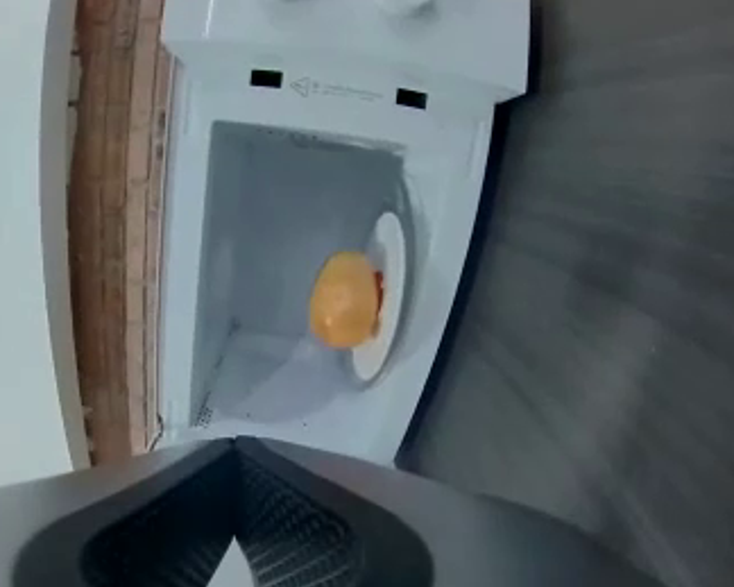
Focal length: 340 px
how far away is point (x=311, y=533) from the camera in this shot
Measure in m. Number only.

0.071

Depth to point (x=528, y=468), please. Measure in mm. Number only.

201

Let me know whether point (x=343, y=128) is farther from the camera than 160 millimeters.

yes

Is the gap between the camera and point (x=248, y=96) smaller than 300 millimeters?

yes

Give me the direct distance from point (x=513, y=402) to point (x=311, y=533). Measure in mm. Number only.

191

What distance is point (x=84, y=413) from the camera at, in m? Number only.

0.788

